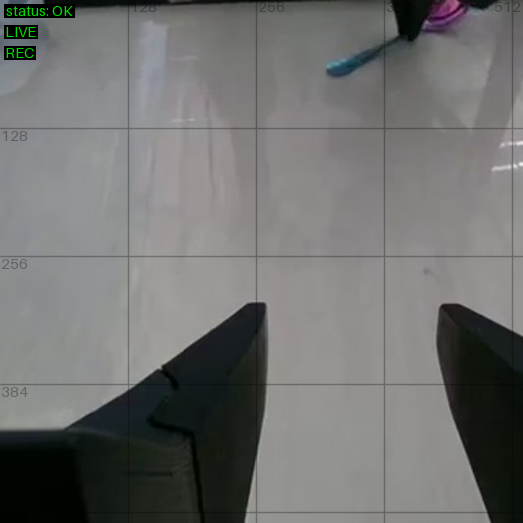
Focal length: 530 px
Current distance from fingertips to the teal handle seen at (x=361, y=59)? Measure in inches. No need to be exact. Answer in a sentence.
From the fingertips, the distance to the teal handle seen at (x=361, y=59) comes to 17 inches.
